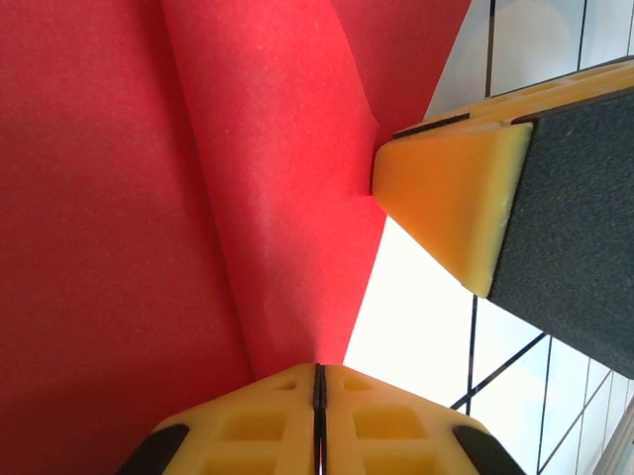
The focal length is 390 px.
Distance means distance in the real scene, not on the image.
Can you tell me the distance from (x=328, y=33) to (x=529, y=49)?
11.8 cm

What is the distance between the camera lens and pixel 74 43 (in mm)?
56

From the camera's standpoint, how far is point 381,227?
0.354 feet

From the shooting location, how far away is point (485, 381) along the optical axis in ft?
0.563

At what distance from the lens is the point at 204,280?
74mm

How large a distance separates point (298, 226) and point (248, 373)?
0.034m

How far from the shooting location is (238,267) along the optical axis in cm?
7.8

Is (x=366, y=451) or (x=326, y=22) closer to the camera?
(x=366, y=451)

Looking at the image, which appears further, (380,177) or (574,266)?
(380,177)

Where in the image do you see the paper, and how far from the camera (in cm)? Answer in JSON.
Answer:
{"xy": [149, 198], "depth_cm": 6.5}

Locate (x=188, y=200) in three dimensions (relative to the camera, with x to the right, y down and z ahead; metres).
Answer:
(-0.023, -0.007, 0.070)

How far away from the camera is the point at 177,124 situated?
0.220ft

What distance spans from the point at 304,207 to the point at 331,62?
32 millimetres

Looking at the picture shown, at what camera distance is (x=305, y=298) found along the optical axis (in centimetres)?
9.1

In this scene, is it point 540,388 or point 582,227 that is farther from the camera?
point 540,388

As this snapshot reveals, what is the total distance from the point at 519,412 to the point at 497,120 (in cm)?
19.0

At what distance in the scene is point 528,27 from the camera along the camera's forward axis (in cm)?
15.5

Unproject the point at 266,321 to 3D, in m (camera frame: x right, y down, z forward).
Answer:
(-0.010, 0.017, 0.084)
